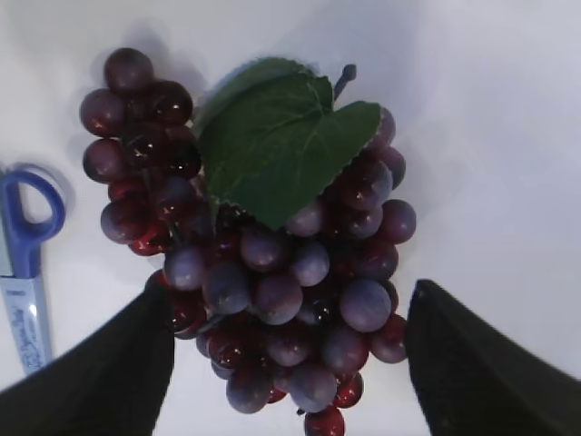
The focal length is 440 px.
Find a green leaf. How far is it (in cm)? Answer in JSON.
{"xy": [277, 145], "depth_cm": 14.3}
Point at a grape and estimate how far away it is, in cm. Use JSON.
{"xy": [364, 303], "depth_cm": 16.0}
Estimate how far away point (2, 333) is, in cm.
23.9
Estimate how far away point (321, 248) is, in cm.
17.2
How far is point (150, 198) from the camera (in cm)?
17.7
